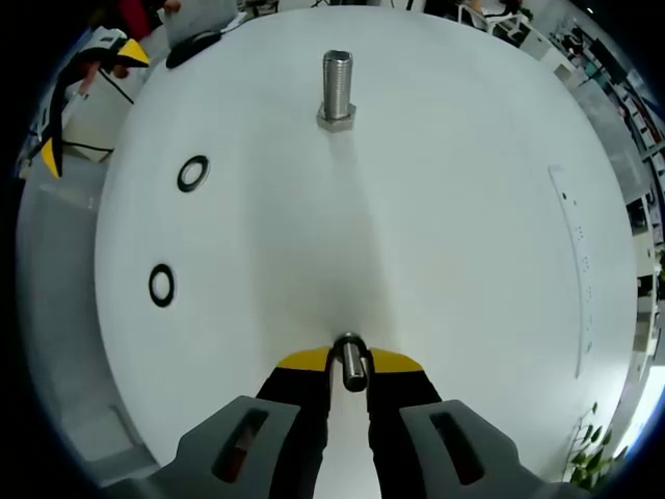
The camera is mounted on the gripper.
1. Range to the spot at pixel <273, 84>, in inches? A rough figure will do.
~7 in
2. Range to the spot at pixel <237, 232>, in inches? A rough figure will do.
~6 in
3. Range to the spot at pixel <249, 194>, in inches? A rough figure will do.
~6 in
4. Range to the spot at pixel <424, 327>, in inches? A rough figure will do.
~5 in
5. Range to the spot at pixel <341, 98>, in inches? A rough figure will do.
~5 in
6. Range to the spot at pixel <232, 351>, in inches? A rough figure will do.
~5 in
